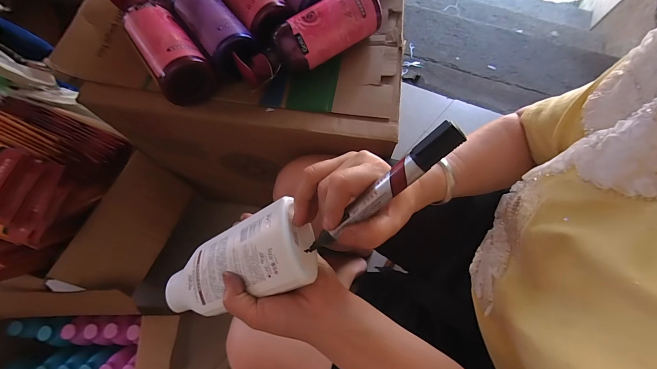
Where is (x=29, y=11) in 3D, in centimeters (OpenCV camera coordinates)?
(-79.0, -45.7, 79.5)

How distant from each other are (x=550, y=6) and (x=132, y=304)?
7.351 ft

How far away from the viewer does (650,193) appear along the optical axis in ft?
0.67

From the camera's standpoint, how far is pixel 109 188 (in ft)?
2.11

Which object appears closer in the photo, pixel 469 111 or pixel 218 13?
pixel 218 13

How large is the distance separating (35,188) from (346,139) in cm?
52.9

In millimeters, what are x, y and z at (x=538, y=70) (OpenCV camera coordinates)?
(750, -407, 1073)

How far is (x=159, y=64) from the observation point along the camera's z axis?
0.41 meters

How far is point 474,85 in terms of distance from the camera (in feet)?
3.47

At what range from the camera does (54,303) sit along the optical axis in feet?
1.97

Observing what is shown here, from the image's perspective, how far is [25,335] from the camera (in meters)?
0.63

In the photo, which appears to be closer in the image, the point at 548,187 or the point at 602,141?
the point at 602,141

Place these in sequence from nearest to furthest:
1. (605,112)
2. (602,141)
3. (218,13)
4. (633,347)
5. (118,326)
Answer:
1. (633,347)
2. (602,141)
3. (605,112)
4. (218,13)
5. (118,326)

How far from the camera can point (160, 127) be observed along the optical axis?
492 millimetres

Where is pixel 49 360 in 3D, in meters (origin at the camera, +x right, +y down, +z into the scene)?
(-0.578, 0.365, 0.623)

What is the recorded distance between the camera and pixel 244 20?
1.484 ft

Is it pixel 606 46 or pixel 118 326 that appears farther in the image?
pixel 606 46

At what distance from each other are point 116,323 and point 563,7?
2.36m

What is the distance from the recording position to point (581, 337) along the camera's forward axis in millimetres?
206

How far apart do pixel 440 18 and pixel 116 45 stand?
1110 mm

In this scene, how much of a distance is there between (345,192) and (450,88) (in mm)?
991

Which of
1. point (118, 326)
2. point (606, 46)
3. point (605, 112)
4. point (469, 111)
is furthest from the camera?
point (606, 46)

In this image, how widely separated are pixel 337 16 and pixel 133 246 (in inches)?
24.25
